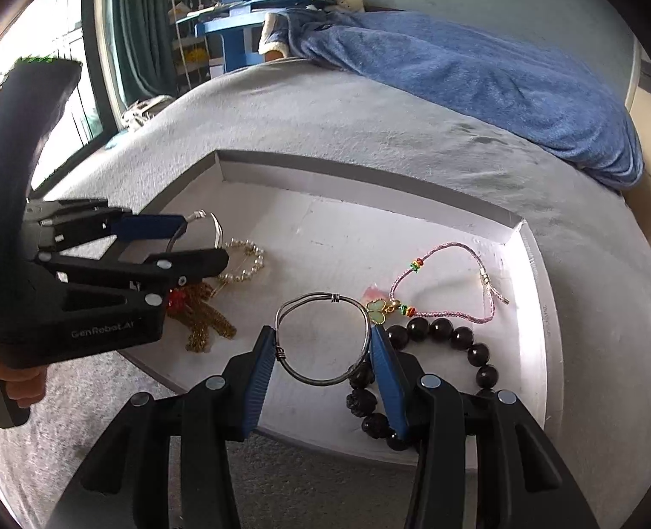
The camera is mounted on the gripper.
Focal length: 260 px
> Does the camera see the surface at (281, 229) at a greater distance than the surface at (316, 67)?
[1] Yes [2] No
2
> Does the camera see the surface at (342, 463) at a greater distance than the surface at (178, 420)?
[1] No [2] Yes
2
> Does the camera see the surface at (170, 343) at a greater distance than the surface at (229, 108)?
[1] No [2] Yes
1
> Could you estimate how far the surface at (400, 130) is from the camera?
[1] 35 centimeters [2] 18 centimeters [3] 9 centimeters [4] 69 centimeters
1
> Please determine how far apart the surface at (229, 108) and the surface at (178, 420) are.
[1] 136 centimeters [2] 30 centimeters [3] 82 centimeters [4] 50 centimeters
4
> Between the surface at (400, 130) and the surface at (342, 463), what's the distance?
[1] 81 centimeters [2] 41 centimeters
2
